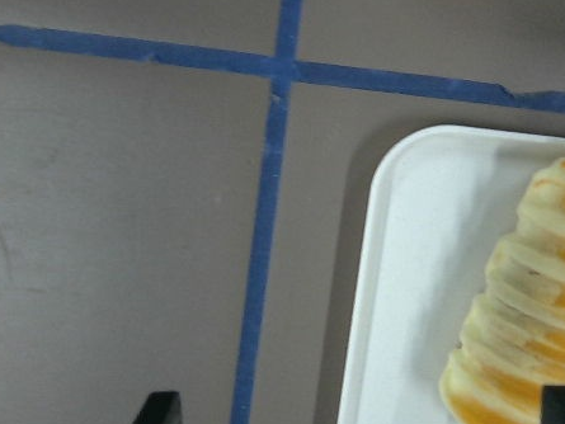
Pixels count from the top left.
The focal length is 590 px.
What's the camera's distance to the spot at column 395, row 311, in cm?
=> 29 centimeters
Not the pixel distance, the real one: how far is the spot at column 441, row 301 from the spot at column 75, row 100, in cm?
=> 20 centimeters
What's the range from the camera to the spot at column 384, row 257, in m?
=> 0.29 meters
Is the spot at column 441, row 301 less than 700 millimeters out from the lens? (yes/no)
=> yes
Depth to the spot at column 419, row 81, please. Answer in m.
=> 0.27 meters
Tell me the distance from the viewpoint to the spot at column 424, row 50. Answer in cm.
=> 27 centimeters
